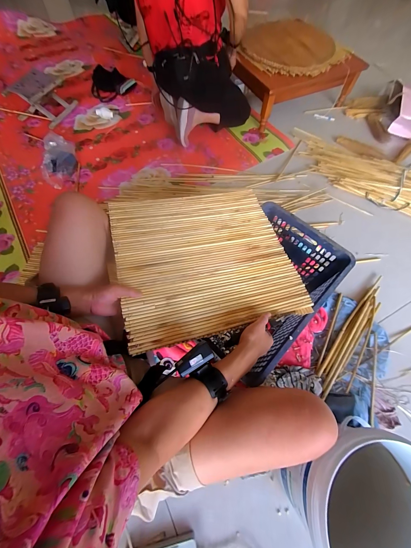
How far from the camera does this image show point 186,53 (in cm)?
90.0

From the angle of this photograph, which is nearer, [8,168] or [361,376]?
[361,376]

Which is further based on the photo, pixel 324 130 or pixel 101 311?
pixel 324 130

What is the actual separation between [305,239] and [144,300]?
22.65 inches

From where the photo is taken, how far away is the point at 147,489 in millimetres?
327

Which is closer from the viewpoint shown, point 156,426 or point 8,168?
point 156,426

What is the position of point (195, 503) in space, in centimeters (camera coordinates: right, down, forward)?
(-3.1, 69.1, 65.3)

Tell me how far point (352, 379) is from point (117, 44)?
9.295 ft

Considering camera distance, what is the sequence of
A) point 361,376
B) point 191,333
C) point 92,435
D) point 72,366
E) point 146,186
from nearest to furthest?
1. point 92,435
2. point 72,366
3. point 191,333
4. point 361,376
5. point 146,186

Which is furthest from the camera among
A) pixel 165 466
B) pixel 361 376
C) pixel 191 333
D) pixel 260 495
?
pixel 361 376

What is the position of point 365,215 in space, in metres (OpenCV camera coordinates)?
(0.814, -0.295, 1.100)

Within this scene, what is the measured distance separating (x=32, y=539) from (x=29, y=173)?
1.527 metres

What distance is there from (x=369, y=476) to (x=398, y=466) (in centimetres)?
7.3

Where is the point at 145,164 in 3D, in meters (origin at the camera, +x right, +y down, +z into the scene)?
(-0.344, -0.621, 1.233)

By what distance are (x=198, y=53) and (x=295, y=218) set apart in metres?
0.819

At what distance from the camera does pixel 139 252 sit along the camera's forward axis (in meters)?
0.559

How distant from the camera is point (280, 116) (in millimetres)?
1611

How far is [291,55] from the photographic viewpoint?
1360mm

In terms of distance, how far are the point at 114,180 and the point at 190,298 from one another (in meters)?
0.982

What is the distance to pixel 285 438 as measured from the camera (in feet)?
1.014

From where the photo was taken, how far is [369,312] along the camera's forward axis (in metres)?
0.867

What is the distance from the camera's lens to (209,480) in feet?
1.095

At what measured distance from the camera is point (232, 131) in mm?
1386
